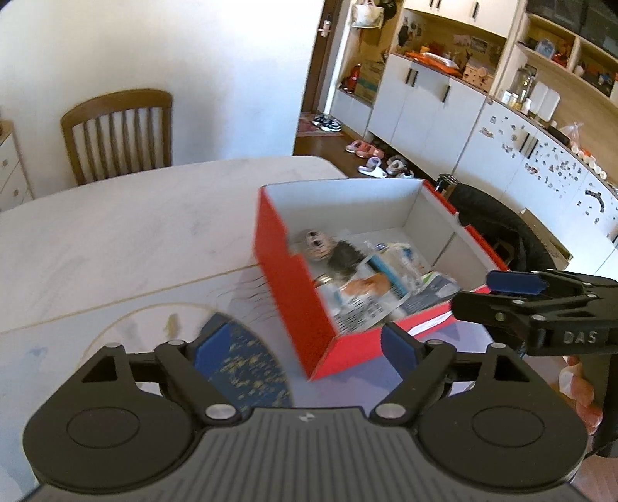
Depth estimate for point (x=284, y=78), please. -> around 1.088 m
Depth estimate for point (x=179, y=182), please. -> around 0.490 m
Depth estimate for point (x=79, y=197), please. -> around 0.414 m
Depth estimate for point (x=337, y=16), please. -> around 2.154 m
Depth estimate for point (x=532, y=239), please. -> around 0.549 m
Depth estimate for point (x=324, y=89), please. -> around 2.727 m
